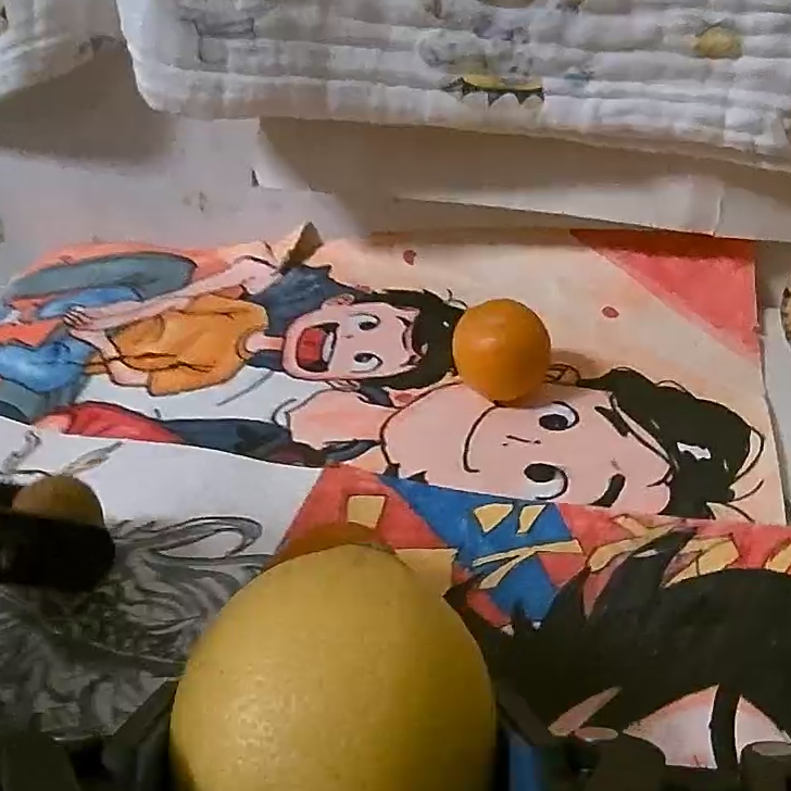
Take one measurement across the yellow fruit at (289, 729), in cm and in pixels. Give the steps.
Real span ~ 4.6 cm
Edges: (171, 729), (494, 729)
Span in the image = 494 - 171 = 323 px
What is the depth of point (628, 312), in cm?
30.0
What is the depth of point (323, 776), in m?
0.10
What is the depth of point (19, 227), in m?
0.43
